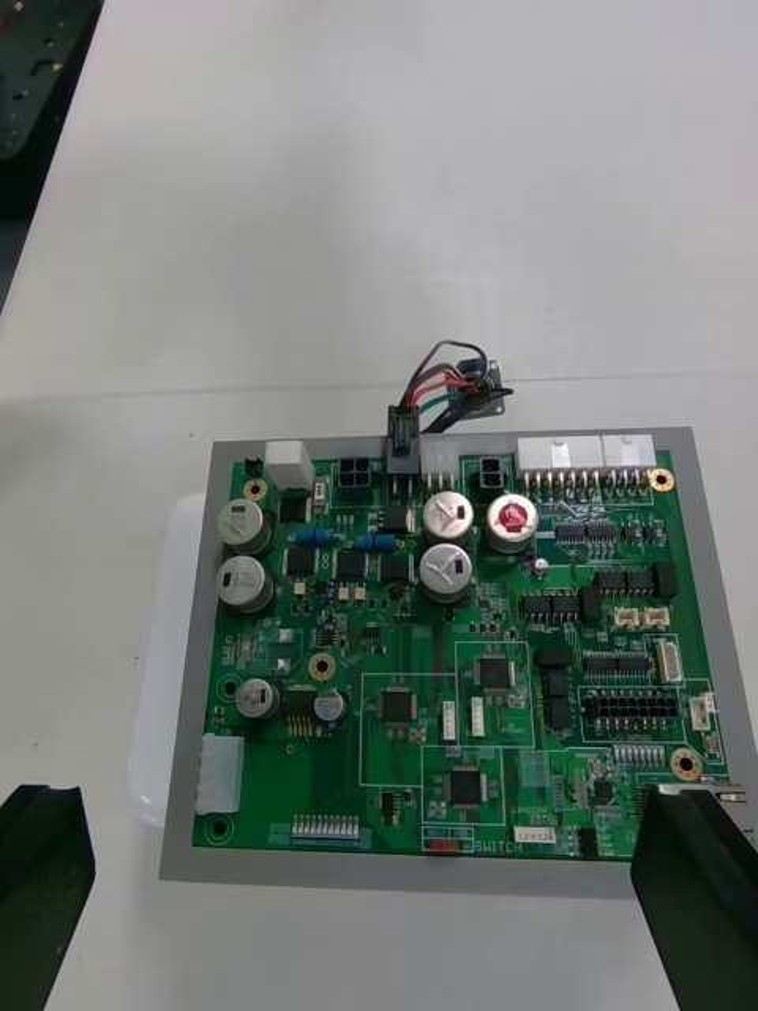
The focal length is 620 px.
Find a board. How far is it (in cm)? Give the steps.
Pixel: (474, 724)
Edges: (212, 656), (706, 656)
Apparent size = 706 − 212 = 494 px
Real size ≈ 16.9 cm
Depth = focal length × real size / apparent size = 620 × 16.9 / 494 = 21.2 cm
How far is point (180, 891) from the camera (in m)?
0.323
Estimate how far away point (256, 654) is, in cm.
22.2
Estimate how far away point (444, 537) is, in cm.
21.5
